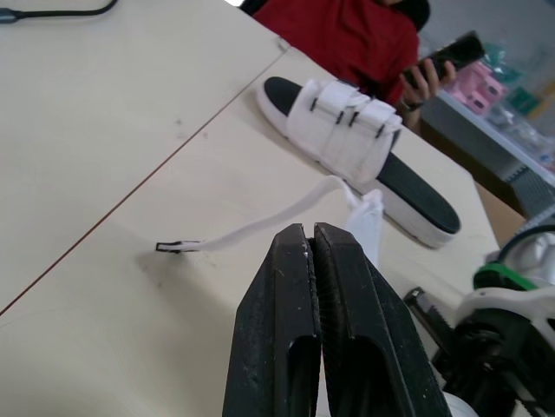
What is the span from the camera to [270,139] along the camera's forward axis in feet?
1.09

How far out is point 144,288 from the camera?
0.17 metres

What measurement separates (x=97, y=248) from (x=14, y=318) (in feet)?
0.15

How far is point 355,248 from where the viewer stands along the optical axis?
3.02 inches

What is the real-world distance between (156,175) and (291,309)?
0.19 metres

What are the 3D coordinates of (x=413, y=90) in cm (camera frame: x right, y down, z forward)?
(31.4, -27.4, 79.5)

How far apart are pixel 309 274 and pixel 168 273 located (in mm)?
135

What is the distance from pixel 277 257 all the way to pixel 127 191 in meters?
0.16

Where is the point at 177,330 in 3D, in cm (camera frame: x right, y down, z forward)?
(-5.0, 6.0, 16.8)

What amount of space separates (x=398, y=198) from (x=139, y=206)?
245mm

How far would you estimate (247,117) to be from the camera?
1.104ft

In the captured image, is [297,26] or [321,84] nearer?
[321,84]

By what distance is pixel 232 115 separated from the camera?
0.33 meters

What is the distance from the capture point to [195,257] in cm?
20.1

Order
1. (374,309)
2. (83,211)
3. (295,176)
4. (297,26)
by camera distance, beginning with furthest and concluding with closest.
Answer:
(297,26) → (295,176) → (83,211) → (374,309)

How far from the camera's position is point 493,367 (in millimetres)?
187

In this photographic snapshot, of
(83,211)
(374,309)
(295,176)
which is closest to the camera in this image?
(374,309)

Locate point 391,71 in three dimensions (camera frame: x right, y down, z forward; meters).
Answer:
(0.310, -0.375, 0.936)

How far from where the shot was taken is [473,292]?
22.3 centimetres

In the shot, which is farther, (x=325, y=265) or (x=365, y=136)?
(x=365, y=136)

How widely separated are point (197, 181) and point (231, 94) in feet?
0.47

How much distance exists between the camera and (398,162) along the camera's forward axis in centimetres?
38.8

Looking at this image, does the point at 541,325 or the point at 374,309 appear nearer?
the point at 374,309
